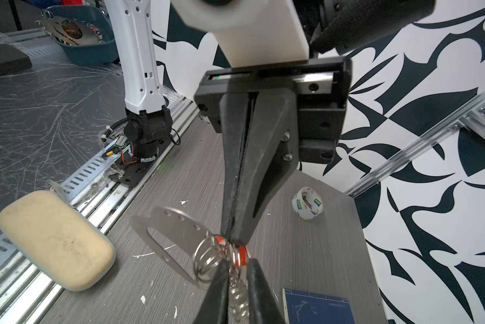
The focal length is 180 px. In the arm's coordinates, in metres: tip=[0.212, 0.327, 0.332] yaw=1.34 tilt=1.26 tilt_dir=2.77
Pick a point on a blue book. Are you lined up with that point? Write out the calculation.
Blue book: pixel (308, 307)
Spot straight below the gripper: below the image
Offset right in the image ≈ 0.302 m
Offset up in the image ≈ 0.035 m
Image right, in the arm's axes = (cos(yaw), sin(yaw)) = (cos(1.34), sin(1.34)) = (0.229, 0.973)
Image up, in the arm's axes = (-sin(yaw), cos(yaw)) = (-0.973, 0.229)
Move = offset right × image right + offset up × image up = 0.302 × (0.229, 0.973) + 0.035 × (-0.973, 0.229) = (0.035, 0.302) m
Target = tip + move = (0.212, 0.327) + (0.035, 0.302) = (0.247, 0.629) m
Distance to move = √(0.035² + 0.302²) = 0.304 m
Lined up (within 0.02 m)? 0.304 ≥ 0.02, so no
